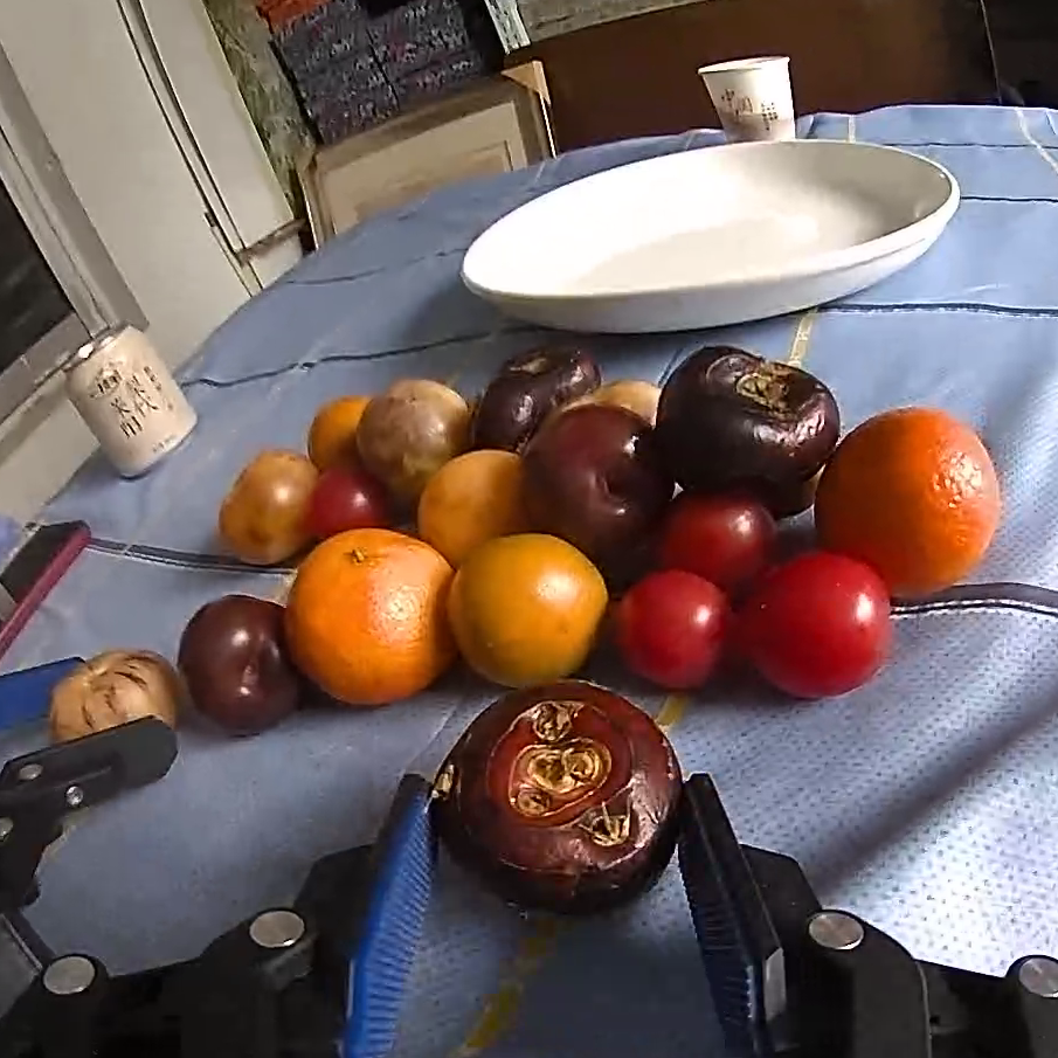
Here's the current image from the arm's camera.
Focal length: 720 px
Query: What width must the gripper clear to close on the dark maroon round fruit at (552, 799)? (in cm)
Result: about 3.9 cm
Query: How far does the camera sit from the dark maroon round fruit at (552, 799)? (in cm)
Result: about 10.8 cm
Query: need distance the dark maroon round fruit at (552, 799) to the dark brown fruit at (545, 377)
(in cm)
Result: about 15.3 cm
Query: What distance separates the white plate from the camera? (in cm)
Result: about 34.4 cm
